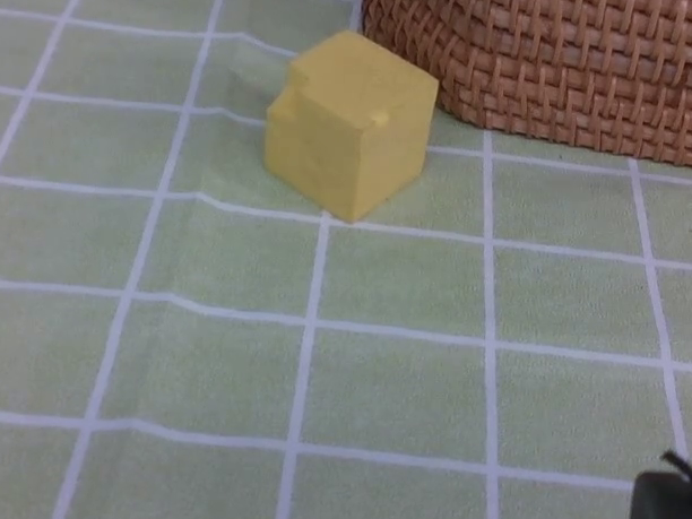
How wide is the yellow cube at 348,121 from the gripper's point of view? The yellow cube at 348,121 is approximately 2.0 inches in width.
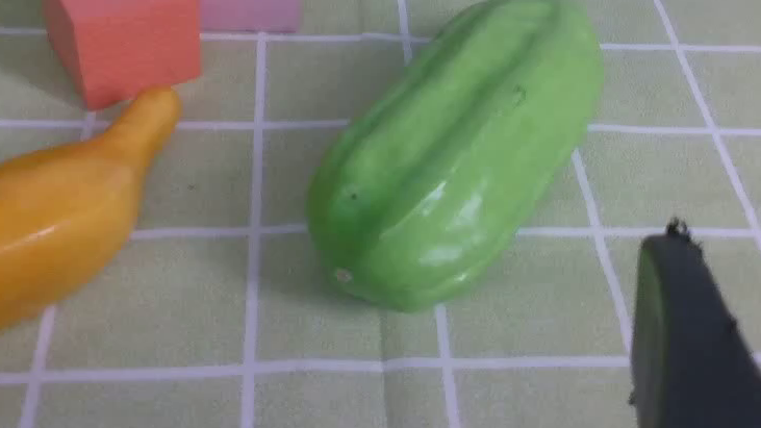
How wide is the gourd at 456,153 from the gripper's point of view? The gourd at 456,153 is approximately 1.9 inches in width.
